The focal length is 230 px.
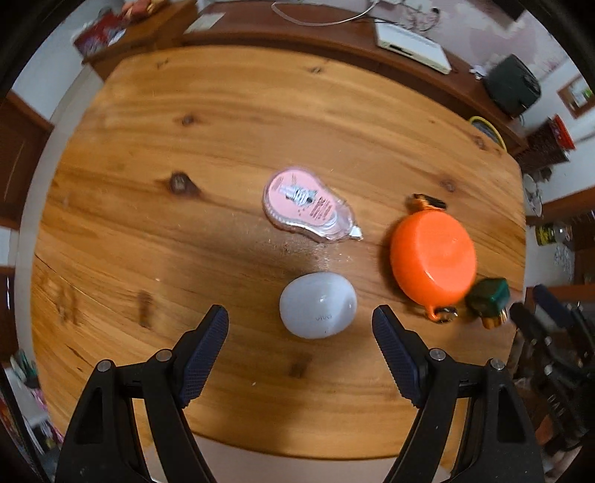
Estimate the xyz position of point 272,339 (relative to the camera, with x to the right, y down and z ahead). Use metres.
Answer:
(-0.020, 0.069, 0.163)

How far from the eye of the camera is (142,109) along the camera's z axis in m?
0.173

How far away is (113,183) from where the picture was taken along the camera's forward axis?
0.163m

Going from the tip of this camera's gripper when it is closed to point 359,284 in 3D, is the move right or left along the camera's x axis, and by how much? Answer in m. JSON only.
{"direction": "right", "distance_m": 0.048}

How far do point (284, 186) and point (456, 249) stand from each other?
5.28 inches

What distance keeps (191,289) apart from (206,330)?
0.283 ft

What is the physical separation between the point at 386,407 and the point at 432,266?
0.139m

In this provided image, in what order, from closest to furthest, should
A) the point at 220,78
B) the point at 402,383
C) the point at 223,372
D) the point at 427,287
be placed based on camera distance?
the point at 402,383, the point at 427,287, the point at 223,372, the point at 220,78

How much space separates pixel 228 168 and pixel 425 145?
19.6 centimetres

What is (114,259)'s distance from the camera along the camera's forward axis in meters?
0.157

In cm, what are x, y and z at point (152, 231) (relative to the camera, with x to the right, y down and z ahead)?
(-12.3, -1.5, 16.3)

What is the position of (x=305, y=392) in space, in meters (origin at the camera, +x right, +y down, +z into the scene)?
(0.005, 0.117, 0.160)

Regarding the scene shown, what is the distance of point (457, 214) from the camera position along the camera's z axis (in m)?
0.189

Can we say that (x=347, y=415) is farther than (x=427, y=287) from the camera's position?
Yes

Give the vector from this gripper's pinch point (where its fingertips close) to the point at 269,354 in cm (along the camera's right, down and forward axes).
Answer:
(-2.3, 4.7, 3.1)

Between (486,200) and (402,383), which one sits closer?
(402,383)

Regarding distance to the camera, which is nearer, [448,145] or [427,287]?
[427,287]

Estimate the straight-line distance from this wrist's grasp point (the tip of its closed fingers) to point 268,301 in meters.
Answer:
0.042

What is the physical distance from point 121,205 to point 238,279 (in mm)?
135

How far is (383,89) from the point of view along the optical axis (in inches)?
7.80

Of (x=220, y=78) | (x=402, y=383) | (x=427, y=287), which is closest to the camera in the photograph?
(x=402, y=383)

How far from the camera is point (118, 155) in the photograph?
0.546ft

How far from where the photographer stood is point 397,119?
194mm

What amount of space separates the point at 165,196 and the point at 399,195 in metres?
0.203

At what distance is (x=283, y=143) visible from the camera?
18.0 centimetres

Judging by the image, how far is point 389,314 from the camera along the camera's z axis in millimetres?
101

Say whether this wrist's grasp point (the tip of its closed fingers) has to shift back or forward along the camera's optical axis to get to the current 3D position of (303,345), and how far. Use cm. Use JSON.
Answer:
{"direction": "forward", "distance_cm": 3.4}
